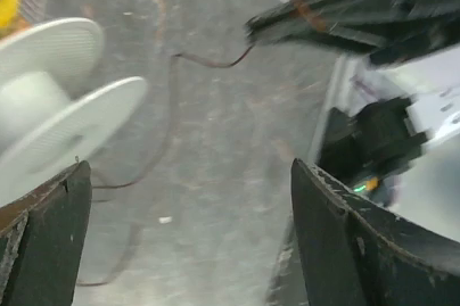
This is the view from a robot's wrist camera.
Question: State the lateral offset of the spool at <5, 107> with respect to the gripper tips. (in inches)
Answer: 5.7 inches left

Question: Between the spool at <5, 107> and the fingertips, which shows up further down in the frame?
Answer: The fingertips

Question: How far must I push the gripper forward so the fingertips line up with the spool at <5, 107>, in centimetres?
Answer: About 14.5 centimetres

